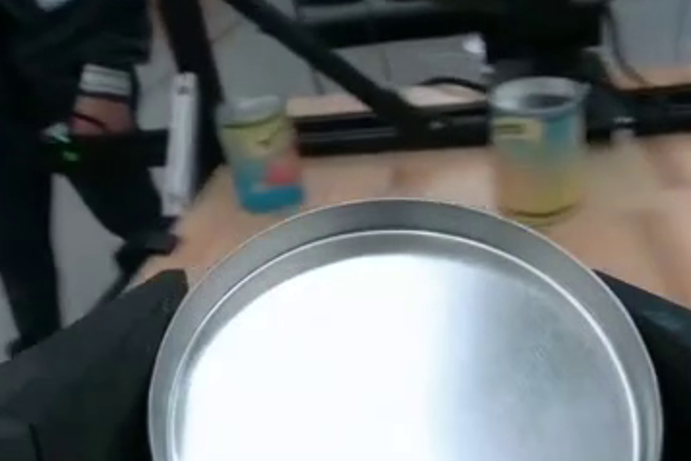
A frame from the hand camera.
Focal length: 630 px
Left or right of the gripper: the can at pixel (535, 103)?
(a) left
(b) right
b
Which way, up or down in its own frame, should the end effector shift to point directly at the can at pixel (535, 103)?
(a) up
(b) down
b
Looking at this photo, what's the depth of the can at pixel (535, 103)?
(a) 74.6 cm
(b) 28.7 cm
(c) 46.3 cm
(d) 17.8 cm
c
